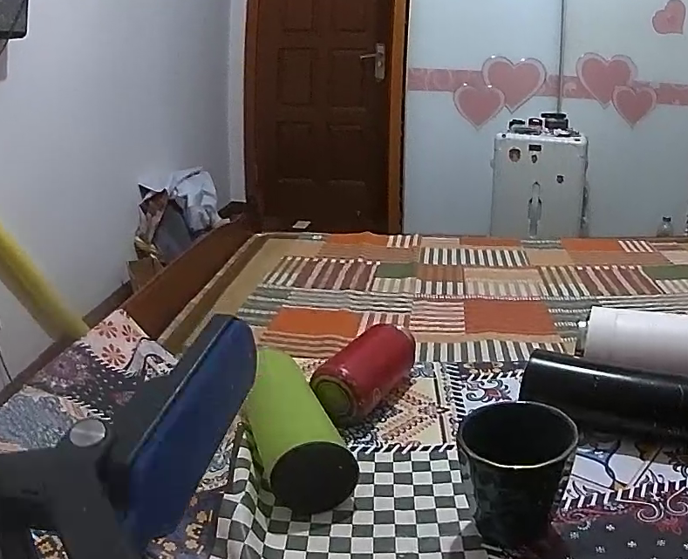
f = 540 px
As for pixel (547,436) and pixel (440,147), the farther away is pixel (440,147).
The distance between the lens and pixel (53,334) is 1.47 m.
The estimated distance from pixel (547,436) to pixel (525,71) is 2.15 m.
